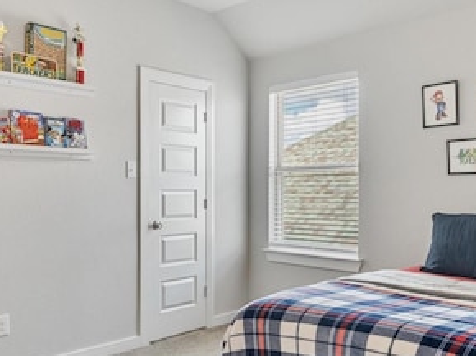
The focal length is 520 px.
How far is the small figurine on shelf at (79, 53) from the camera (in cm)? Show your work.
Edges: (78, 24), (79, 83)
Physical size: about 38.6 cm
Size in pixels = sqrt((79 - 78)^2 + (83 - 24)^2) = 59 px
Distance from the camera = focal length * physical size / size in pixels = 520 * 38.6 / 59 = 340.2 cm
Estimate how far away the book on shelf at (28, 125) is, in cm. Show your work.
Edges: (9, 126), (44, 126)
Physical size: about 21.4 cm
Size in pixels = 44 - 9 = 35 px
Distance from the camera = focal length * physical size / size in pixels = 520 * 21.4 / 35 = 317.9 cm
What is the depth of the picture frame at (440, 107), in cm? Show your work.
Edges: (440, 82), (440, 127)
Physical size: about 30.0 cm
Size in pixels = 127 - 82 = 45 px
Distance from the camera = focal length * physical size / size in pixels = 520 * 30.0 / 45 = 346.7 cm
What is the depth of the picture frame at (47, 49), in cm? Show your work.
Edges: (56, 27), (57, 78)
Physical size: about 31.9 cm
Size in pixels = sqrt((57 - 56)^2 + (78 - 27)^2) = 51 px
Distance from the camera = focal length * physical size / size in pixels = 520 * 31.9 / 51 = 325.3 cm
